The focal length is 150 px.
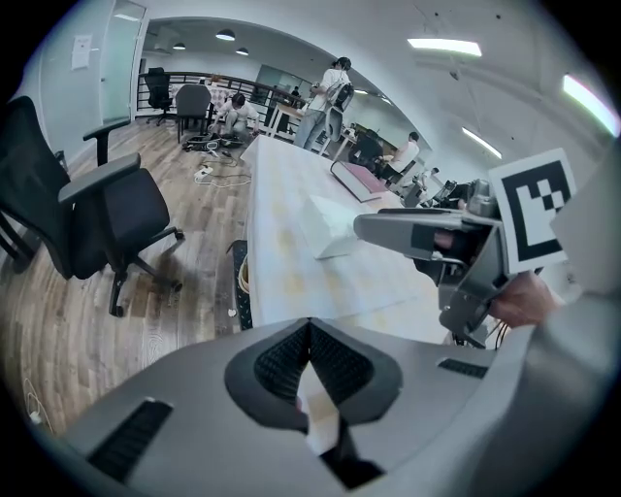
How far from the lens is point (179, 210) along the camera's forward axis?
907 millimetres

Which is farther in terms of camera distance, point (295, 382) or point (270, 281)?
point (270, 281)

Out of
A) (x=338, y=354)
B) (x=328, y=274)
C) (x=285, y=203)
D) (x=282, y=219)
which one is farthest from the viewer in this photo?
(x=285, y=203)

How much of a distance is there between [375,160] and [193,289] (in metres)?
3.82

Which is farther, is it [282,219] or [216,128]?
[216,128]

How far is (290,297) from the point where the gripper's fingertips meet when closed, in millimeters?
66

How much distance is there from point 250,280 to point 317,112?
2.27 meters

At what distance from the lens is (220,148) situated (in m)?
1.62

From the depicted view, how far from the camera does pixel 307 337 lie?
0.320 ft

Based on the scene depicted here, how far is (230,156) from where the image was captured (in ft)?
5.28

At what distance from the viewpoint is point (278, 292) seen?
0.17 metres

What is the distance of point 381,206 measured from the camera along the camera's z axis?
57.4 cm

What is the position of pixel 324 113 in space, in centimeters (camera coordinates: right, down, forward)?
(18.9, -175.9, 150.6)

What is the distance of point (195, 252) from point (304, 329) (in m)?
1.03

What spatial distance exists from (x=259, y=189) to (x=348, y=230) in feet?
0.61

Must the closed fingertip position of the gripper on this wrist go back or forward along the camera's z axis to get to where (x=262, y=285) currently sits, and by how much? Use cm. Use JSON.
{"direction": "forward", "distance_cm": 5.3}

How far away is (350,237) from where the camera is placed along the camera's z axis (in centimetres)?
20.9

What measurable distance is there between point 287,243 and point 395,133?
553.6 centimetres

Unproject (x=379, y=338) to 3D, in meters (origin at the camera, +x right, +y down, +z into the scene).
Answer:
(0.041, 0.054, 0.073)

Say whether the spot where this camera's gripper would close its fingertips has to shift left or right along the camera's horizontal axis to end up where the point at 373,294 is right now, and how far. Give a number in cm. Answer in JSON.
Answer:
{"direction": "right", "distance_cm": 10.1}

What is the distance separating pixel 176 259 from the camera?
2.383 ft

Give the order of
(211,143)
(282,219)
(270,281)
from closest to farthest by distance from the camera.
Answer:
(270,281) < (282,219) < (211,143)

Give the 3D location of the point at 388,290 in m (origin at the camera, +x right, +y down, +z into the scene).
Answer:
(0.154, 0.085, 0.261)

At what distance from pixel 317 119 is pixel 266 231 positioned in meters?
2.20

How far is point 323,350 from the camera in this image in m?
0.09

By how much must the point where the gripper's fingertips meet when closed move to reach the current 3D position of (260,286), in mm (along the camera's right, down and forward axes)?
(-66, -8, 52)
